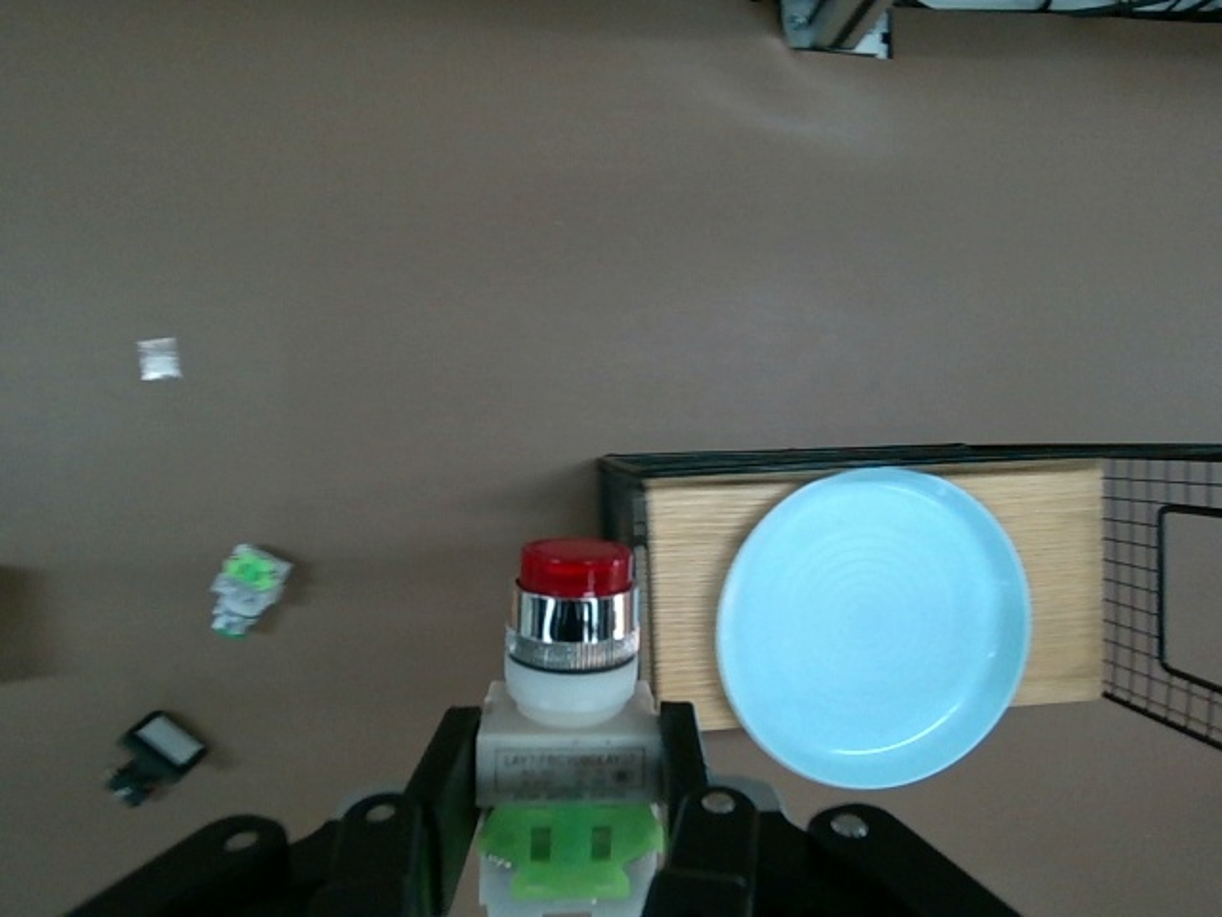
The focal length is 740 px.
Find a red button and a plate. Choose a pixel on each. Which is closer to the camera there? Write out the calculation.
Red button: at (566, 568), depth ≈ 15.0 cm
Plate: at (875, 610), depth ≈ 43.0 cm
Comparison: 15.0 < 43.0
Answer: red button
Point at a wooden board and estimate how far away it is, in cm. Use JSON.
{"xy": [1045, 501], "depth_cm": 44.1}
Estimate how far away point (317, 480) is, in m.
0.55
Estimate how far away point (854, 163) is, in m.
0.58
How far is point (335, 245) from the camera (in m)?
0.55
